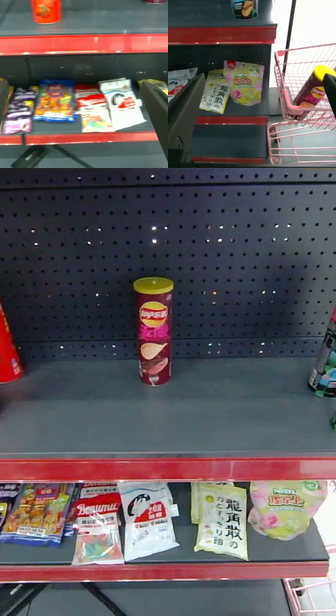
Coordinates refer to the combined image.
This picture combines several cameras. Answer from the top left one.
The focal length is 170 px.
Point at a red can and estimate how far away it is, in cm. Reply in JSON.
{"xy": [46, 10], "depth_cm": 39.2}
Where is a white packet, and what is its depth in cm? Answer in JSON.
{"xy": [121, 103], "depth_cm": 71.8}
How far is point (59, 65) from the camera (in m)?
0.795
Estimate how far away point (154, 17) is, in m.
0.429
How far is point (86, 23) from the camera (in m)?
0.413
